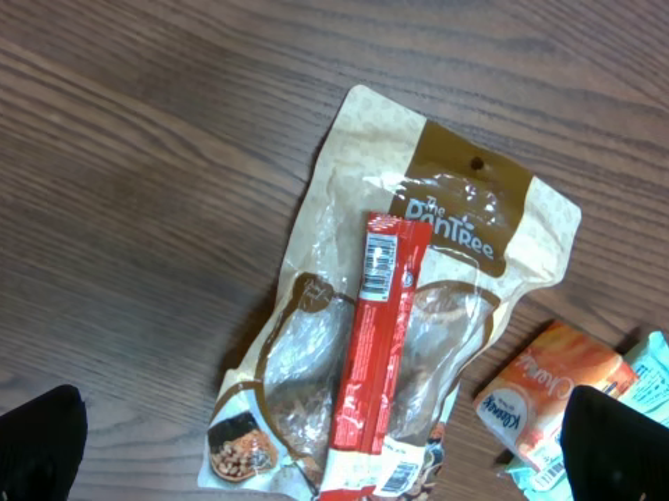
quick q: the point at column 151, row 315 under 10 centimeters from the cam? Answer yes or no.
No.
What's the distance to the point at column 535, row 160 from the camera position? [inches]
Roughly 10.3 inches.
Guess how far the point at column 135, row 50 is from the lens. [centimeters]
Roughly 21.5 centimeters.
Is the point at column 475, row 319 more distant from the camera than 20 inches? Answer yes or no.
No.
